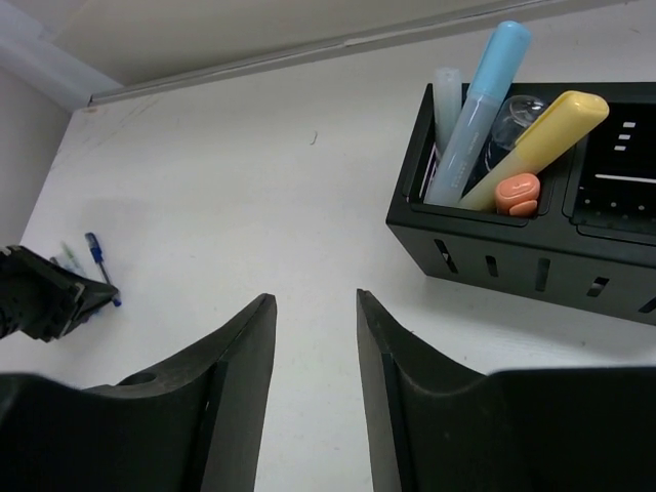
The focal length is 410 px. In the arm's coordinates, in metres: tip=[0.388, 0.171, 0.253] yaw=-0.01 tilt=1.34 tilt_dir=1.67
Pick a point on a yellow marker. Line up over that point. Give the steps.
Yellow marker: at (575, 113)
Where the gripper would land: (436, 376)
Gap right in the picture ≈ 0.110 m
Gap up in the picture ≈ 0.091 m
Picture right, in the arm's axes = (cos(yaw), sin(yaw)) = (cos(-0.01), sin(-0.01)) = (1.000, -0.010)
Picture up, in the arm's axes = (-sin(yaw), cos(yaw)) = (0.010, 1.000)
Move = gap right × picture right + gap up × picture up = 0.110 × (1.000, -0.010) + 0.091 × (0.010, 1.000) = (0.111, 0.090) m
Goal = tip + move = (0.388, 0.171) + (0.111, 0.090) = (0.499, 0.261) m
Length of the move = √(0.111² + 0.090²) = 0.143 m
Lined up to begin with (within 0.02 m)? 0.143 ≥ 0.02, so no
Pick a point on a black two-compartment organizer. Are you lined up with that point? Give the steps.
Black two-compartment organizer: at (584, 255)
Where the gripper would land: (436, 376)
Gap right in the picture ≈ 0.105 m
Gap up in the picture ≈ 0.038 m
Picture right, in the arm's axes = (cos(yaw), sin(yaw)) = (cos(-0.01), sin(-0.01)) = (1.000, -0.010)
Picture up, in the arm's axes = (-sin(yaw), cos(yaw)) = (0.010, 1.000)
Move = gap right × picture right + gap up × picture up = 0.105 × (1.000, -0.010) + 0.038 × (0.010, 1.000) = (0.105, 0.037) m
Goal = tip + move = (0.388, 0.171) + (0.105, 0.037) = (0.493, 0.208) m
Length of the move = √(0.105² + 0.037²) = 0.111 m
Lined up (within 0.02 m)? 0.111 ≥ 0.02, so no
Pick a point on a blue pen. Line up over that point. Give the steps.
Blue pen: at (508, 41)
Where the gripper would land: (436, 376)
Gap right in the picture ≈ 0.092 m
Gap up in the picture ≈ 0.157 m
Picture right, in the arm's axes = (cos(yaw), sin(yaw)) = (cos(-0.01), sin(-0.01)) = (1.000, -0.010)
Picture up, in the arm's axes = (-sin(yaw), cos(yaw)) = (0.010, 1.000)
Move = gap right × picture right + gap up × picture up = 0.092 × (1.000, -0.010) + 0.157 × (0.010, 1.000) = (0.094, 0.156) m
Goal = tip + move = (0.388, 0.171) + (0.094, 0.156) = (0.482, 0.327) m
Length of the move = √(0.094² + 0.156²) = 0.182 m
Lined up to begin with (within 0.02 m)? 0.182 ≥ 0.02, so no
